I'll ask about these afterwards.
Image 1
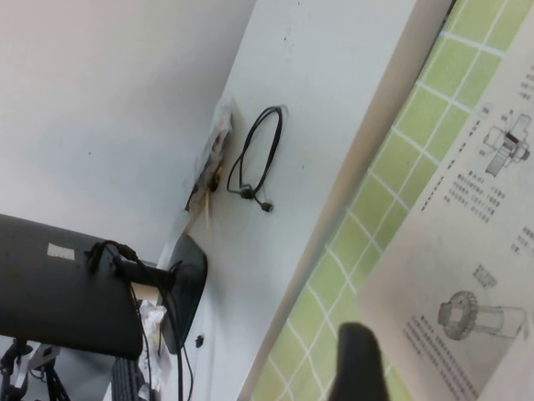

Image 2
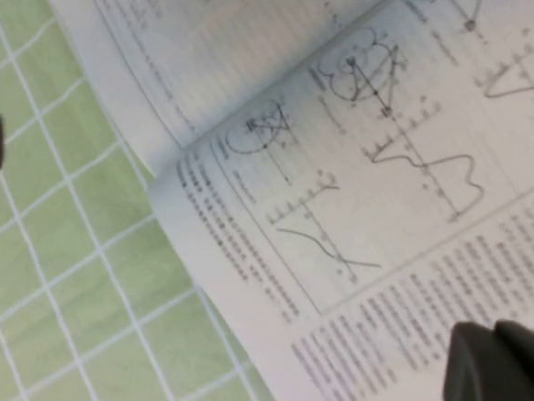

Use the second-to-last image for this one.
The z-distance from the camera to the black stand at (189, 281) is 0.839 m.
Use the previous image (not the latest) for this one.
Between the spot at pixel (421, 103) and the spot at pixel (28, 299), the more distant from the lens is the spot at pixel (28, 299).
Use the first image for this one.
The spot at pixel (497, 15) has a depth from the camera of 0.389 m.
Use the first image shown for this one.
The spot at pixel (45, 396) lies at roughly 2.123 m from the camera.
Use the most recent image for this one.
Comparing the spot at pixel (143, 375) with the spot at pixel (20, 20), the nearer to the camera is the spot at pixel (143, 375).
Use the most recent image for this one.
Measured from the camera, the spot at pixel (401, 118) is 0.231 m away.
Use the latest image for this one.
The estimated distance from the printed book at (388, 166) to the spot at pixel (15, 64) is 0.249 m.
